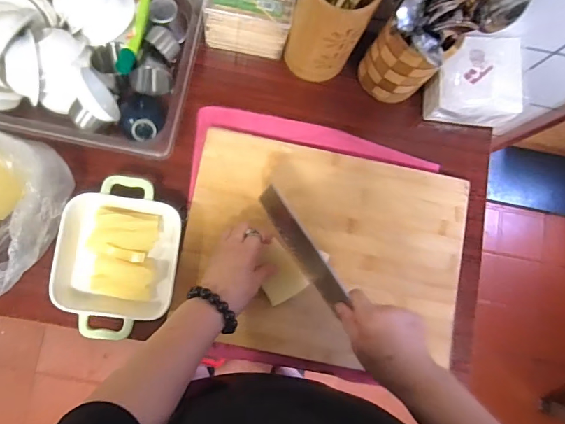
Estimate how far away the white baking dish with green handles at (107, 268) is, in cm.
54.6
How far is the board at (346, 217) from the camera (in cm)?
56.6
